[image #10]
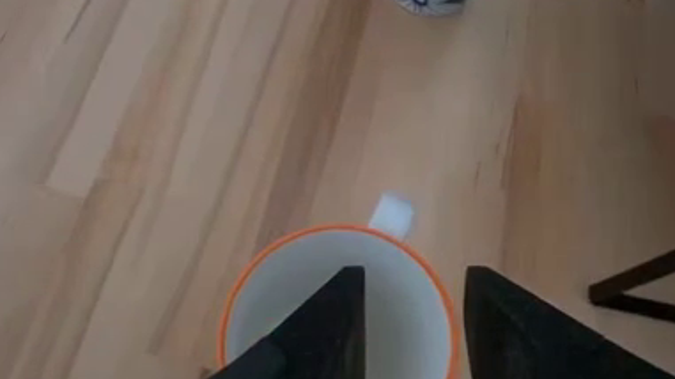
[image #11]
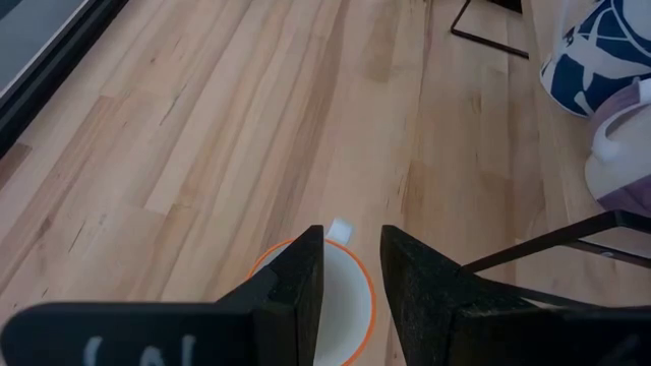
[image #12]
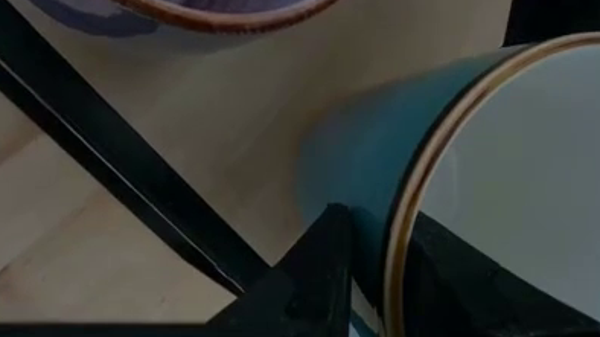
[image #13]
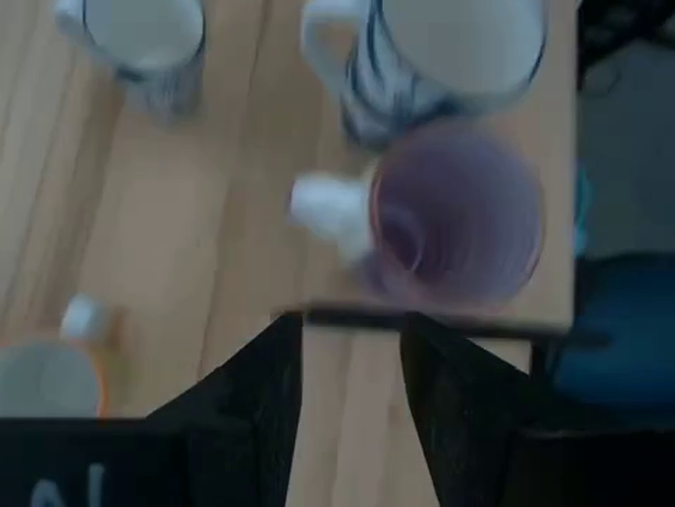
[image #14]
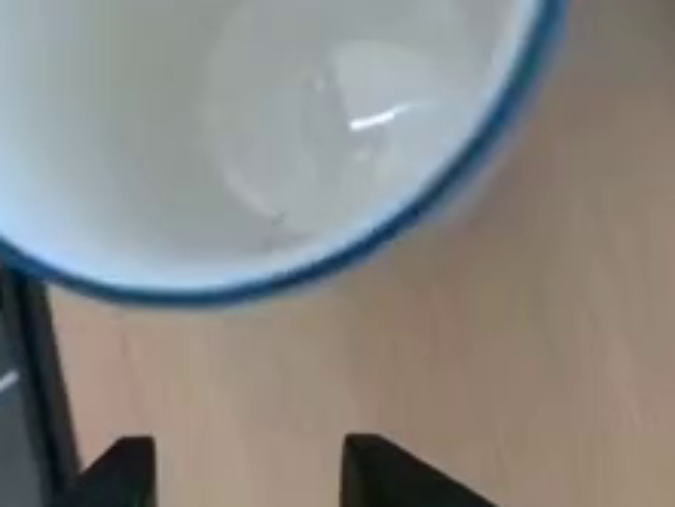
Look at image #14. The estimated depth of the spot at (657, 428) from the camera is 19.9 cm.
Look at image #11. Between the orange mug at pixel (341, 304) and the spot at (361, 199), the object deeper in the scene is the spot at (361, 199).
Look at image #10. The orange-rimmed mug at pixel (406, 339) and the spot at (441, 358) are 1.5 cm apart.
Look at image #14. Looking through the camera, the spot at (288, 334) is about 21.1 cm away.
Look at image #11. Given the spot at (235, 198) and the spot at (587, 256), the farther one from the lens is the spot at (587, 256).
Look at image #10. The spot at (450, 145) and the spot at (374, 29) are 9.6 cm apart.
